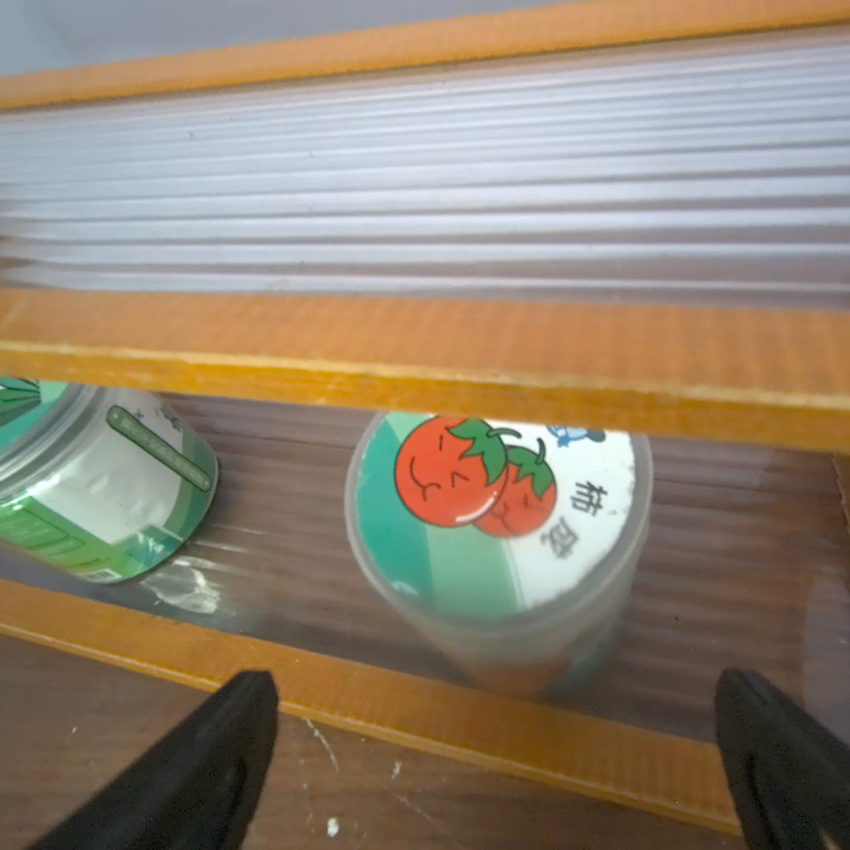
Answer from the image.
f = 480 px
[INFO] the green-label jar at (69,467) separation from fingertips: 0.18 m
